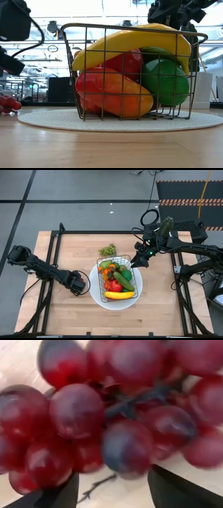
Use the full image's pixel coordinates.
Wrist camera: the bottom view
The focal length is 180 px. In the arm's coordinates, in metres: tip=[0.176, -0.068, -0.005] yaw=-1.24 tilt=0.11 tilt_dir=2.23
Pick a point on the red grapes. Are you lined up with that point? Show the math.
Red grapes: pixel (83, 424)
Spot straight below the gripper: (113, 471)
Gap right in the image ≈ -0.012 m
Gap up in the image ≈ 0.040 m
Image right, in the arm's axes = (cos(yaw), sin(yaw)) = (cos(-1.24), sin(-1.24)) = (0.325, -0.946)
Image up, in the arm's axes = (-sin(yaw), cos(yaw)) = (0.946, 0.325)
Move = gap right × image right + gap up × image up = -0.012 × (0.325, -0.946) + 0.040 × (0.946, 0.325) = (0.034, 0.024) m
Target = tip + move = (0.176, -0.068) + (0.034, 0.024) = (0.210, -0.044) m
Length of the move = √(0.034² + 0.024²) = 0.042 m
Lined up (within 0.02 m)? 0.042 ≥ 0.02, so no
